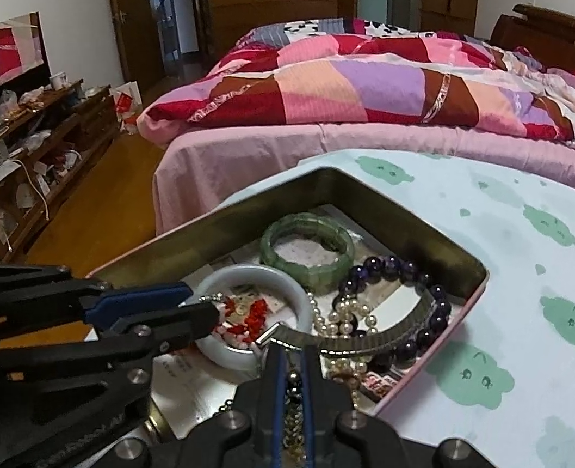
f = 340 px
- range to the patchwork quilt at (381, 89): 0.796 m
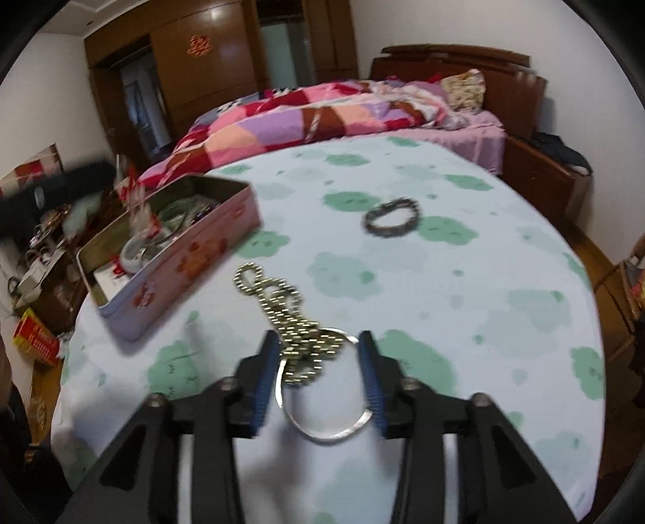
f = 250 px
- range to the spot at pixel (248, 300): 0.191 m
